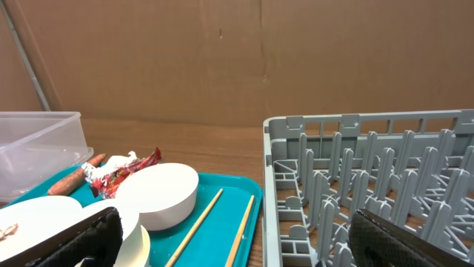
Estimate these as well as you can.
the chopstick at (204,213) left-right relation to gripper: Left
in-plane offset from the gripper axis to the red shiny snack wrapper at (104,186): 8.5 inches to the left, 6.8 inches down
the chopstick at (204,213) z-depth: 14.1 inches
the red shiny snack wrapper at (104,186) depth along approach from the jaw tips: 9.8 inches
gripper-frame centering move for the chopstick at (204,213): 1.8 inches to the left, 7.4 inches down
